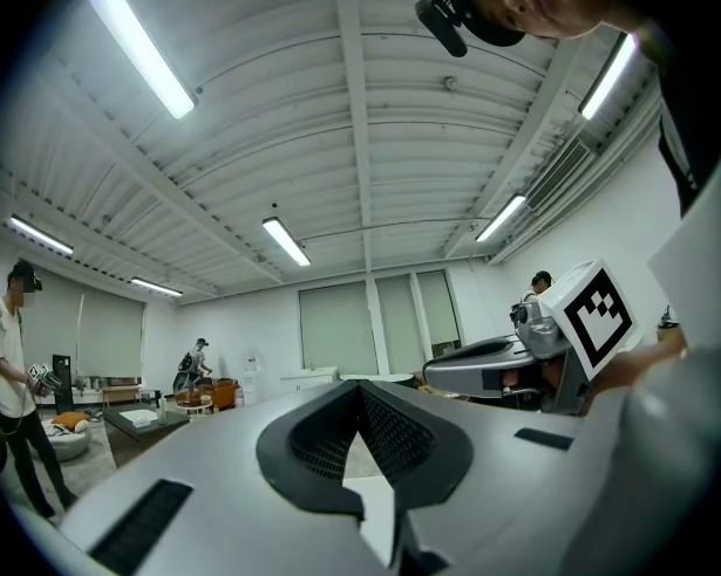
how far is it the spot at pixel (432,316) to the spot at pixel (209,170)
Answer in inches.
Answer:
Estimated: 167 in.
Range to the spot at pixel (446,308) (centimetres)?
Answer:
The depth is 366 cm.
